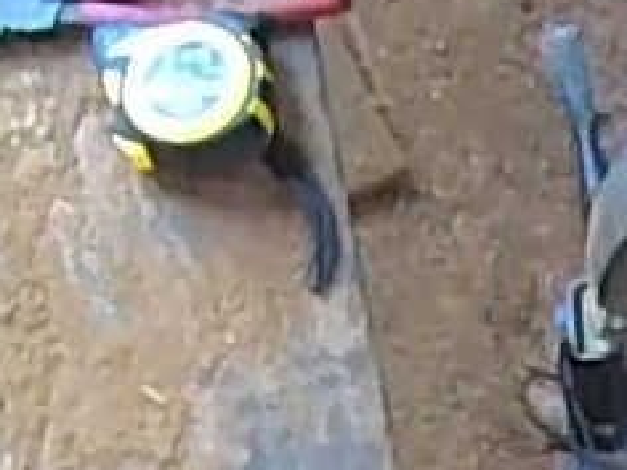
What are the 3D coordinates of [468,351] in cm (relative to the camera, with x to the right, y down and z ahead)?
(12.2, 9.2, 127.8)

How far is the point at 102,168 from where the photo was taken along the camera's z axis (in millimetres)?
706

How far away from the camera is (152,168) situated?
0.682 meters

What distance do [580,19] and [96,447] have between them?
80.7 cm

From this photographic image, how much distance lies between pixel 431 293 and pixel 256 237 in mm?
611

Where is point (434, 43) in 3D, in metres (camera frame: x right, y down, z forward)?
(0.098, -0.155, 1.335)

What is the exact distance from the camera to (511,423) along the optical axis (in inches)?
49.92

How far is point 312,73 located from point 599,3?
0.694 metres

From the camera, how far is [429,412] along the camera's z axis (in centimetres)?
124.9

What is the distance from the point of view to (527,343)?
129.2 centimetres

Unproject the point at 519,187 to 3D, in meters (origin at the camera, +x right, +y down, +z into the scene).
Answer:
(0.168, -0.039, 1.337)

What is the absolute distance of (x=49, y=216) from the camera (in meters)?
0.699

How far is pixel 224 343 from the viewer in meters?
0.674

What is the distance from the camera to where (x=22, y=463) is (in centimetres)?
65.9

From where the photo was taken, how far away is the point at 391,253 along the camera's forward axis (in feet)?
4.229

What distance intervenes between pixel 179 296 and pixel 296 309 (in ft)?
0.161
